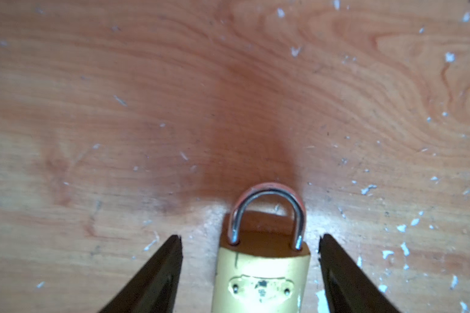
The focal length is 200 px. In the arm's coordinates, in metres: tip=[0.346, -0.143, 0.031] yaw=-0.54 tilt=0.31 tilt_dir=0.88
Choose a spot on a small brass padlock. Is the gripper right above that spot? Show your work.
Small brass padlock: at (261, 278)
Going straight down, the gripper lands at: (245, 220)
Offset right in the picture ≈ 0.007 m
Offset up in the picture ≈ -0.017 m
Picture right, in the arm's axes = (cos(yaw), sin(yaw)) = (cos(-0.54), sin(-0.54)) = (0.858, -0.514)
Picture up, in the arm's axes = (-sin(yaw), cos(yaw)) = (0.514, 0.858)
Move = offset right × picture right + offset up × picture up = 0.007 × (0.858, -0.514) + (-0.017) × (0.514, 0.858) = (-0.003, -0.018) m
Target = tip + move = (0.346, -0.143) + (-0.003, -0.018) = (0.343, -0.161) m
Length of the move = √((-0.003)² + (-0.018)²) = 0.018 m
Lined up (within 0.02 m)? 0.018 < 0.02, so yes
